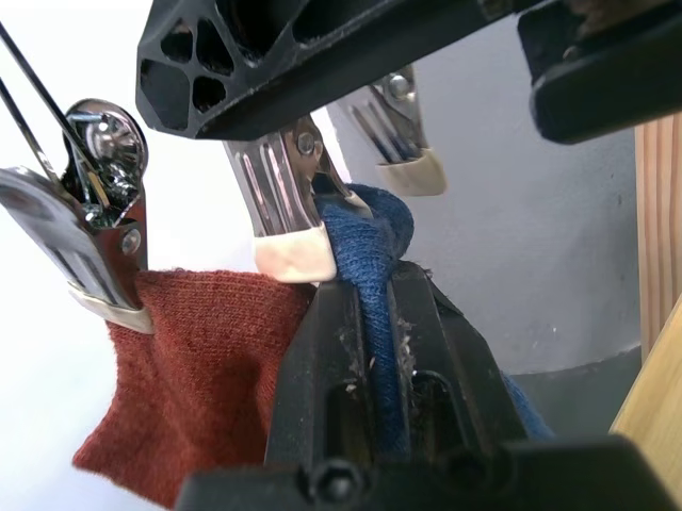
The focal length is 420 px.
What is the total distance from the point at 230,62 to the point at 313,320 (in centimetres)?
4.6

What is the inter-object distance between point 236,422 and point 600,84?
4.37 inches

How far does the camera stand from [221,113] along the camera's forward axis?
0.232 feet

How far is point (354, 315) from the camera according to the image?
0.08 m

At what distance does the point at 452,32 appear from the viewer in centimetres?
6.5

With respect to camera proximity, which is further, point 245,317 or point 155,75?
point 245,317

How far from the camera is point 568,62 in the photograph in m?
0.07

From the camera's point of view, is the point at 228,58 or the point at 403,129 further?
the point at 403,129

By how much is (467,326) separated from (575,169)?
0.69 m

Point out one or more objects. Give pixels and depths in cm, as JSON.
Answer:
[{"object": "rust red sock", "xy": [180, 373], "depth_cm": 11.1}, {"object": "metal clip", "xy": [286, 207], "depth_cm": 9.7}]

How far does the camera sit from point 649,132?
11.59 inches

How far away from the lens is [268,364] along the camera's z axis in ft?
0.34

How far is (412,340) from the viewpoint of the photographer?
7.0 cm

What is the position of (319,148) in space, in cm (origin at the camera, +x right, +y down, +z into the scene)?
(-0.8, -2.5, 10.4)

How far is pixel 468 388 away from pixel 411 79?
0.09 m

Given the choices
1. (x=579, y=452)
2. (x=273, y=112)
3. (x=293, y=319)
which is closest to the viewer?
(x=579, y=452)

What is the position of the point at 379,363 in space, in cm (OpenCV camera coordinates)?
(0.5, 2.0, 7.7)

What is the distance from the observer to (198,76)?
2.78 inches
